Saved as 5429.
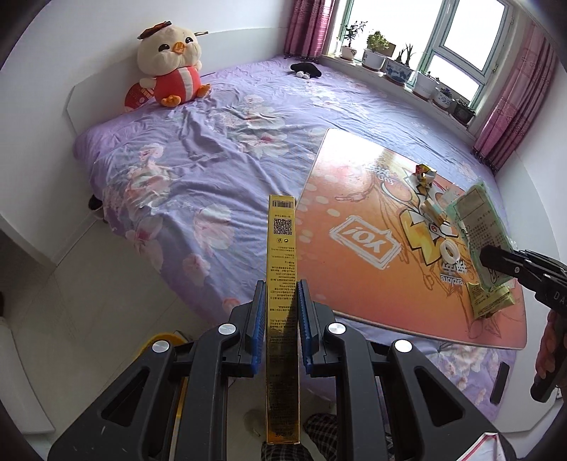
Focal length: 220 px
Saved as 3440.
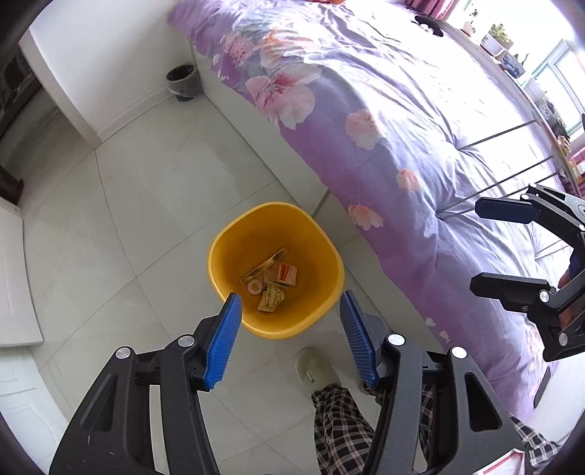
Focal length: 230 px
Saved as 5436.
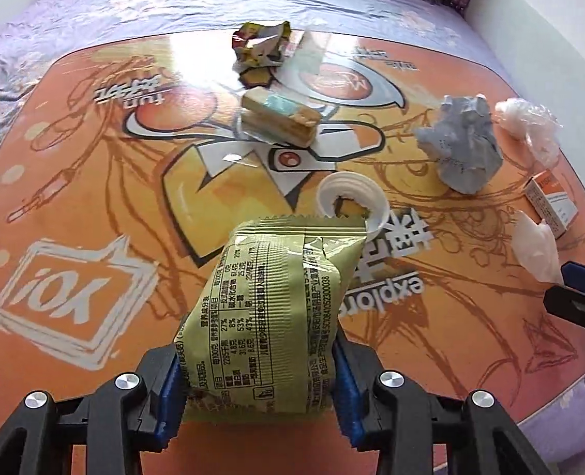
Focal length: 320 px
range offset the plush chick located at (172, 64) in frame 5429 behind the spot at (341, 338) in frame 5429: 0.564 m
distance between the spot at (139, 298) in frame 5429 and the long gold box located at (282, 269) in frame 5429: 1.005 m
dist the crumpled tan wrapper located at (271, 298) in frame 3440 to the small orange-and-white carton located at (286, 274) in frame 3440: 0.073 m
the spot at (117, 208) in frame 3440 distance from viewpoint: 0.716 m
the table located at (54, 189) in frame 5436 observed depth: 0.150 m
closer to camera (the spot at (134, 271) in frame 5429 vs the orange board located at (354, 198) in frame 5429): the orange board located at (354, 198) in frame 5429
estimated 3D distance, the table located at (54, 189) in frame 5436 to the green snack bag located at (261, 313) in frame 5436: 0.158 m
